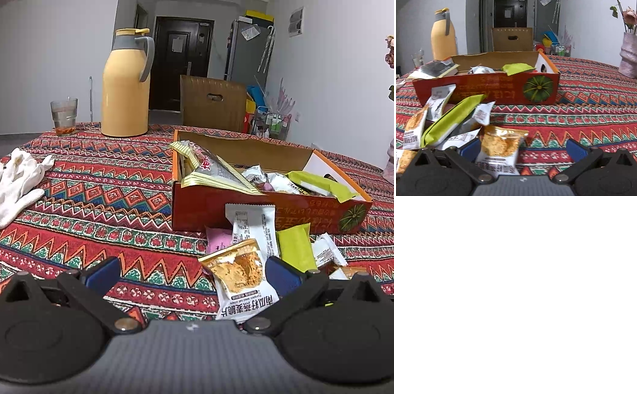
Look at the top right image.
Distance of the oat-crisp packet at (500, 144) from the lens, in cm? 15.7 centimetres.
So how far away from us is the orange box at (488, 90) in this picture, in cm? That's 24.6 centimetres.
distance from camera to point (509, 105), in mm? Close to 265 millimetres.
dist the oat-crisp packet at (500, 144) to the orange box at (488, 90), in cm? Looks like 11.9 centimetres.
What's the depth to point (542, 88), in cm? About 24.5 centimetres.
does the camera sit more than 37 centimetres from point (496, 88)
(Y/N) N
